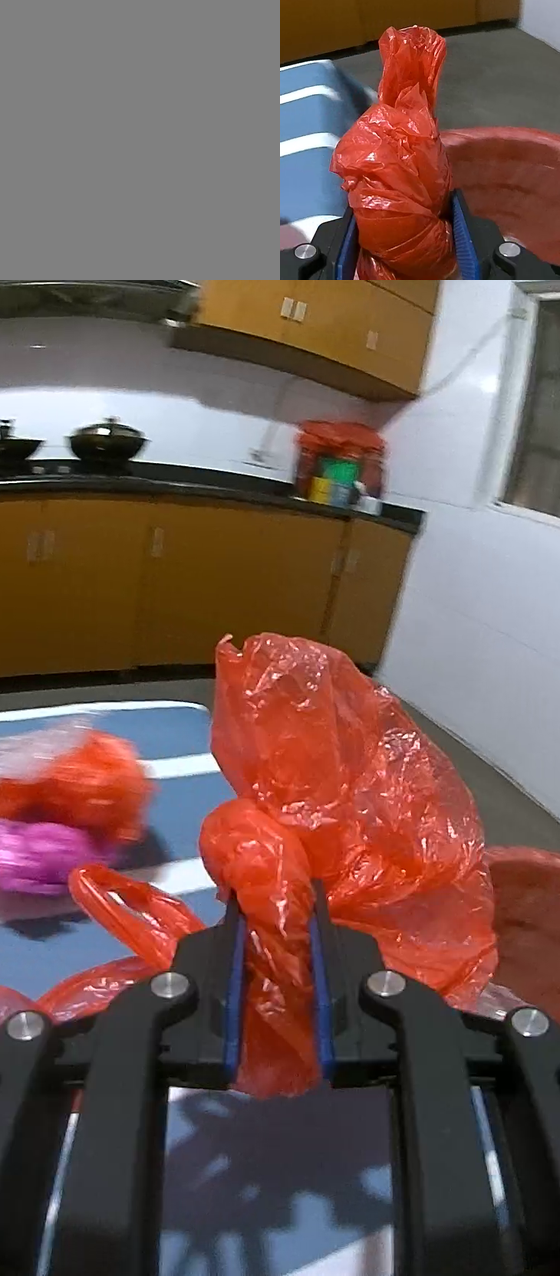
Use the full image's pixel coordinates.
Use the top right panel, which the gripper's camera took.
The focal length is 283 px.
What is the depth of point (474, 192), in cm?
33.7
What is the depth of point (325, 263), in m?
0.073
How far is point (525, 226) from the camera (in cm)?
34.0
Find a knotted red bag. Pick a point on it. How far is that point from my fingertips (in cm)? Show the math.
Where the fingertips would meet: at (410, 204), depth ≈ 12.9 cm
Knotted red bag: at (400, 177), depth ≈ 9.7 cm
Ahead = object depth - fingertip depth = 9.7 - 12.9 = -3.2 cm
Right of the fingertips ≈ -0.4 cm
Down from the fingertips ≈ -1.9 cm
Distance = √(ahead² + right² + down²) = √((-3.2)² + (-0.4)² + (-1.9)²) = 3.7 cm
